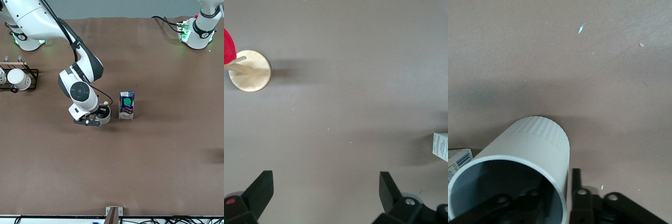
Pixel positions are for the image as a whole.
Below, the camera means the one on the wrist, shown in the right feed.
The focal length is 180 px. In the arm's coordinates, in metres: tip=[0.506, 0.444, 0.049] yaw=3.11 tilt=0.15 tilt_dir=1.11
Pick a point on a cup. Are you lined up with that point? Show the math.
Cup: at (531, 145)
Where the gripper would land: (562, 178)
Offset right in the picture ≈ -0.021 m
Offset up in the picture ≈ 0.040 m
Picture right, in the arm's axes = (cos(yaw), sin(yaw)) = (cos(3.11), sin(3.11)) = (-1.000, 0.032)
Picture up, in the arm's axes = (-sin(yaw), cos(yaw)) = (-0.032, -1.000)
Move = offset right × picture right + offset up × picture up = -0.021 × (-1.000, 0.032) + 0.040 × (-0.032, -1.000) = (0.020, -0.041) m
Goal = tip + move = (0.506, 0.444) + (0.020, -0.041) = (0.526, 0.403) m
Length of the move = √(0.020² + (-0.041)²) = 0.046 m
Lined up (within 0.02 m)? 0.046 ≥ 0.02, so no
